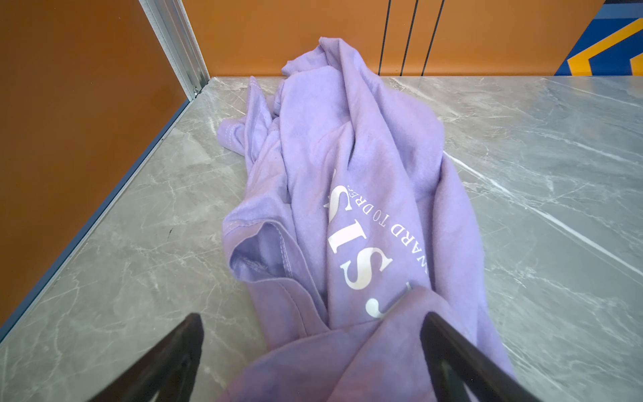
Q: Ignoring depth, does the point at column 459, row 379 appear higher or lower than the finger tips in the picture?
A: Lower
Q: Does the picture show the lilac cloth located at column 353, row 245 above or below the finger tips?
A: Above
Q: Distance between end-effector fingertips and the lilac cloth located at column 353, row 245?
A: Around 7.4cm
